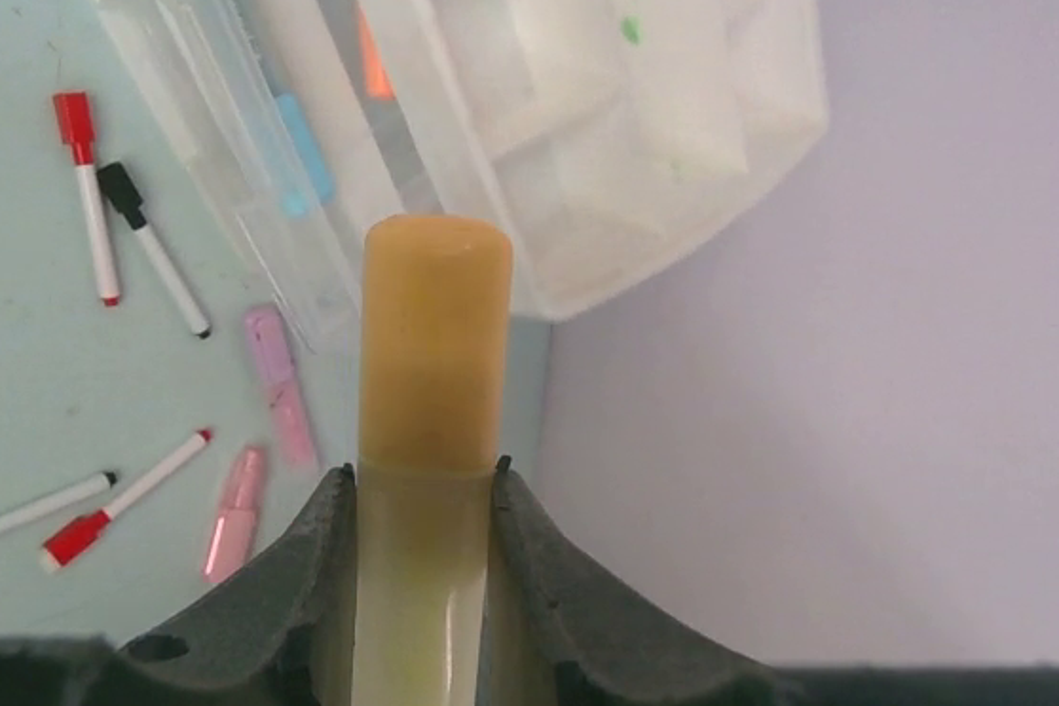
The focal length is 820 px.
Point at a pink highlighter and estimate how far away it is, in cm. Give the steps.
Position in the image: (268, 336)
Opposite edges: (258, 306), (305, 466)
Size in the image = sqrt((305 - 258)**2 + (466 - 306)**2) = 167 px
Actual size ~ 10.7 cm
Depth = focal length * actual size / size in the image = 820 * 10.7 / 167 = 52.5 cm
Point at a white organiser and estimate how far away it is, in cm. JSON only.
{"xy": [602, 61], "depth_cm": 28.9}
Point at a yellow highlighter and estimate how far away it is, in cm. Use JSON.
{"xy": [435, 314], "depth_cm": 12.4}
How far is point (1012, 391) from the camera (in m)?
0.439
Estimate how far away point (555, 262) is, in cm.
32.0
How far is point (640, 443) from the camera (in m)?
0.615
